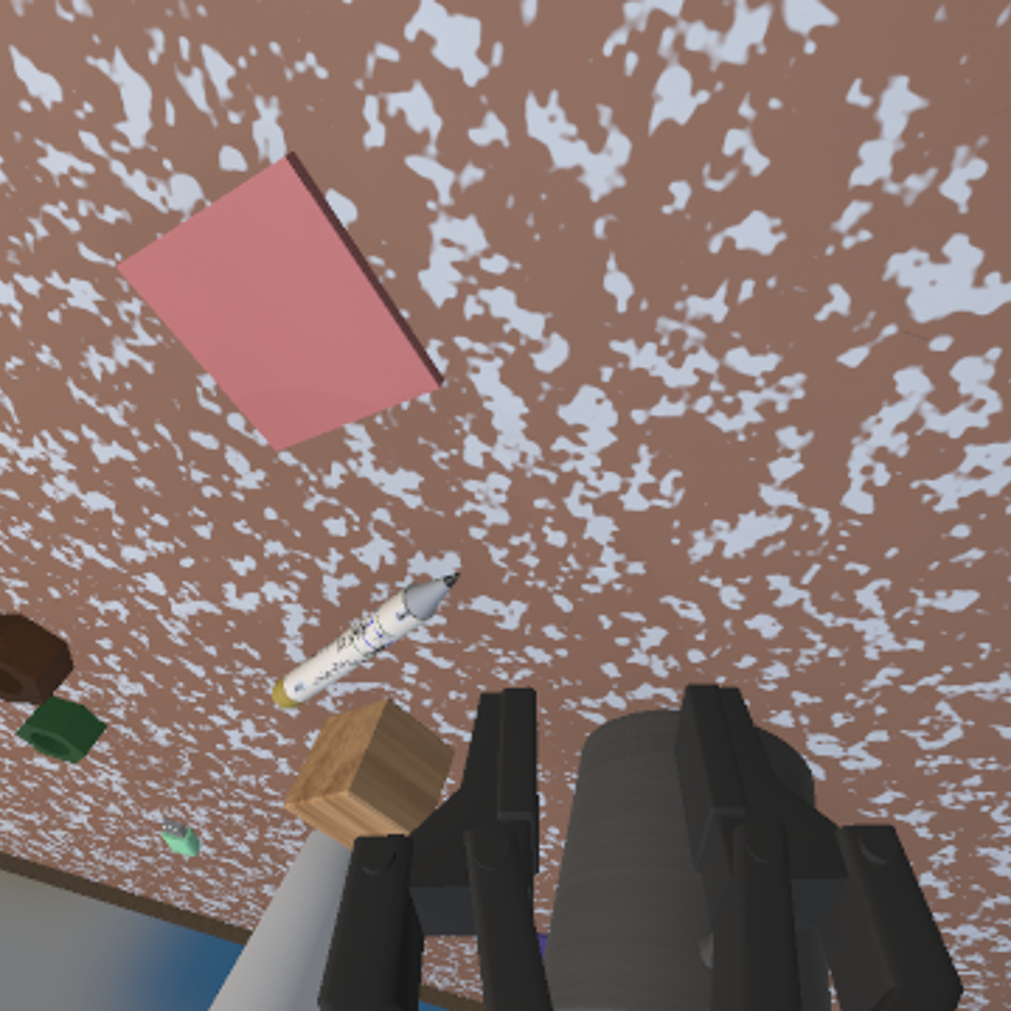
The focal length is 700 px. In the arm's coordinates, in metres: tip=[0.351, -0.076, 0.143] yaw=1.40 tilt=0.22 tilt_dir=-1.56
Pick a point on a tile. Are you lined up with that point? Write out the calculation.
Tile: at (282, 310)
Where the gripper would land: (652, 442)
Gap right in the picture ~ -0.092 m
Gap up in the picture ~ 0.030 m
Picture right, in the arm's axes = (cos(yaw), sin(yaw)) = (cos(1.40), sin(1.40)) = (0.170, 0.985)
Picture up, in the arm's axes = (-sin(yaw), cos(yaw)) = (-0.985, 0.170)
Move = gap right * picture right + gap up * picture up = -0.092 * (0.170, 0.985) + 0.030 * (-0.985, 0.170) = (-0.045, -0.086) m
Goal = tip + move = (0.351, -0.076) + (-0.045, -0.086) = (0.306, -0.162) m
Distance to move = sqrt((-0.045)**2 + (-0.086)**2) = 0.097 m
Lined up (within 0.02 m)? 0.097 >= 0.02, so no
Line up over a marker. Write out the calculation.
Marker: at (363, 641)
Where the gripper would land: (652, 442)
Gap right in the picture ~ -0.090 m
Gap up in the picture ~ -0.089 m
Picture right, in the arm's axes = (cos(yaw), sin(yaw)) = (cos(1.40), sin(1.40)) = (0.170, 0.985)
Picture up, in the arm's axes = (-sin(yaw), cos(yaw)) = (-0.985, 0.170)
Move = gap right * picture right + gap up * picture up = -0.090 * (0.170, 0.985) + (-0.089) * (-0.985, 0.170) = (0.072, -0.104) m
Goal = tip + move = (0.351, -0.076) + (0.072, -0.104) = (0.423, -0.180) m
Distance to move = sqrt(0.072**2 + (-0.104)**2) = 0.126 m
Lined up before the move (within 0.02 m)? 0.126 >= 0.02, so no
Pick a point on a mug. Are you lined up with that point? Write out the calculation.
Mug: at (647, 880)
Where the gripper would land: (652, 442)
Gap right in the picture ~ 0.014 m
Gap up in the picture ~ -0.118 m
Picture right, in the arm's axes = (cos(yaw), sin(yaw)) = (cos(1.40), sin(1.40)) = (0.170, 0.985)
Picture up, in the arm's axes = (-sin(yaw), cos(yaw)) = (-0.985, 0.170)
Move = gap right * picture right + gap up * picture up = 0.014 * (0.170, 0.985) + (-0.118) * (-0.985, 0.170) = (0.119, -0.006) m
Goal = tip + move = (0.351, -0.076) + (0.119, -0.006) = (0.470, -0.082) m
Distance to move = sqrt(0.119**2 + (-0.006)**2) = 0.119 m
Lined up (within 0.02 m)? 0.119 >= 0.02, so no
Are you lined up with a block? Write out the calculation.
Block: at (372, 773)
Where the gripper would land: (652, 442)
Gap right in the picture ~ -0.091 m
Gap up in the picture ~ -0.148 m
Picture right, in the arm's axes = (cos(yaw), sin(yaw)) = (cos(1.40), sin(1.40)) = (0.170, 0.985)
Picture up, in the arm's axes = (-sin(yaw), cos(yaw)) = (-0.985, 0.170)
Move = gap right * picture right + gap up * picture up = -0.091 * (0.170, 0.985) + (-0.148) * (-0.985, 0.170) = (0.130, -0.115) m
Goal = tip + move = (0.351, -0.076) + (0.130, -0.115) = (0.481, -0.191) m
Distance to move = sqrt(0.130**2 + (-0.115)**2) = 0.174 m
Lined up (within 0.02 m)? 0.174 >= 0.02, so no
